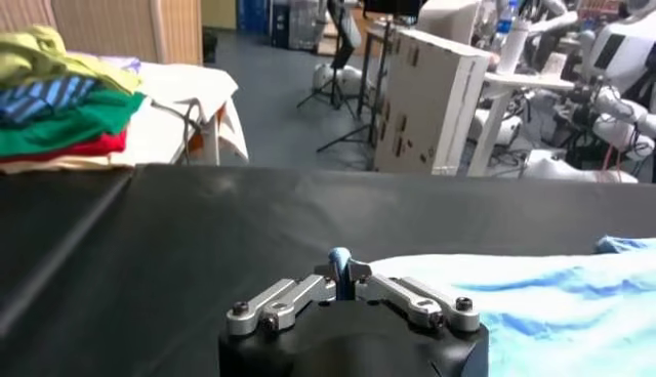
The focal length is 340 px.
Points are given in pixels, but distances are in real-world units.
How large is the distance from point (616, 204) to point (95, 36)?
2143mm

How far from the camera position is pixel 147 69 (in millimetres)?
870

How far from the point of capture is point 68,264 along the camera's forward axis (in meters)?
0.302

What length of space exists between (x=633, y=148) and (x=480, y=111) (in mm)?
1107

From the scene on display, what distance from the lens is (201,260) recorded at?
322mm

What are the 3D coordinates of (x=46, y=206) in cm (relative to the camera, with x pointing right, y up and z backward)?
(-31.1, -1.8, -36.7)

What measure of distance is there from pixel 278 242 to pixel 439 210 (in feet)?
0.704

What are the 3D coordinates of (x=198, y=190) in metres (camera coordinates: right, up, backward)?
(-0.163, 0.000, -0.421)

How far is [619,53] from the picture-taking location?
1638 millimetres

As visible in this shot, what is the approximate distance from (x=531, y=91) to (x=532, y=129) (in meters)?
1.630

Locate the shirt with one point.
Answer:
(573, 306)

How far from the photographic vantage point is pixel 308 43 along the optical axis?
5781 millimetres

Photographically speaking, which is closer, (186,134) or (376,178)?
(376,178)

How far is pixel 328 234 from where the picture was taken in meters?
0.374

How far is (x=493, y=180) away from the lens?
0.519 m

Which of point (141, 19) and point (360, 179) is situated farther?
point (141, 19)

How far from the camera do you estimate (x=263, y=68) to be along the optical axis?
4.428 metres

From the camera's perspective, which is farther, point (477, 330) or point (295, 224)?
point (295, 224)
